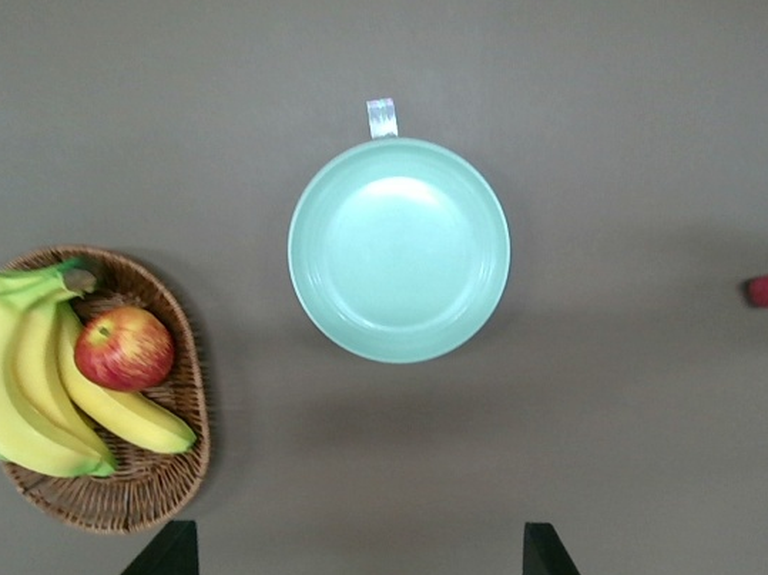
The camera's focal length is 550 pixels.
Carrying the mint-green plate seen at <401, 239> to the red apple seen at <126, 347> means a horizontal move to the left in the frame.
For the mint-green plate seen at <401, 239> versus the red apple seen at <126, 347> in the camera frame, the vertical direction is up.
